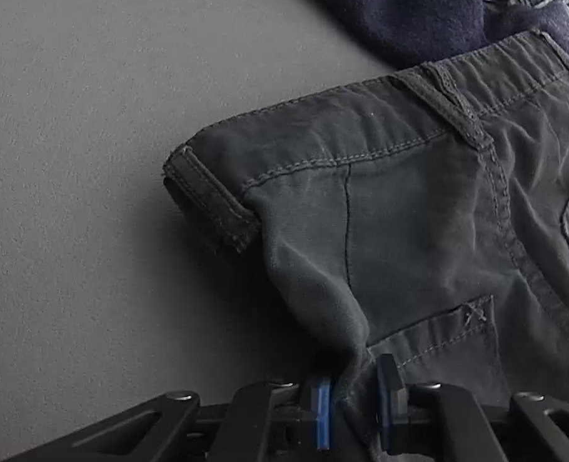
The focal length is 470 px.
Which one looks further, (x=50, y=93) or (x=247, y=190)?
(x=50, y=93)

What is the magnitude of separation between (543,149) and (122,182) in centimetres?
20.9

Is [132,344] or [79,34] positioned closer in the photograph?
[132,344]

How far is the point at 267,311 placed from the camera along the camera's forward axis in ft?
0.62

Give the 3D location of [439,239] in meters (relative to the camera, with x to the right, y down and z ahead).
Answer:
(0.060, 0.003, 0.176)

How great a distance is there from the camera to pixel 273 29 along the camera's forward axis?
240 mm

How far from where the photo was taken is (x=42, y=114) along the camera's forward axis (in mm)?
184

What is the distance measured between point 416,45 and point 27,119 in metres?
0.21

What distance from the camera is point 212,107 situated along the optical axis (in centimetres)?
21.3

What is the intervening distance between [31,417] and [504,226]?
0.697 ft

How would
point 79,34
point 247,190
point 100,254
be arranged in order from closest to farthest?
point 247,190
point 100,254
point 79,34

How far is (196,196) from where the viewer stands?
15.5 centimetres

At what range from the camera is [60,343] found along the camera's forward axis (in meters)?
0.16

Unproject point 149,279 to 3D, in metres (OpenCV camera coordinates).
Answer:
(-0.053, 0.019, 0.179)

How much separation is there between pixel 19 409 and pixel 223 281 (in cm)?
9.7

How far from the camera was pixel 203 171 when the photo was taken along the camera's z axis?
0.506 ft

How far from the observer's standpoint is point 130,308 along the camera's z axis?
173mm
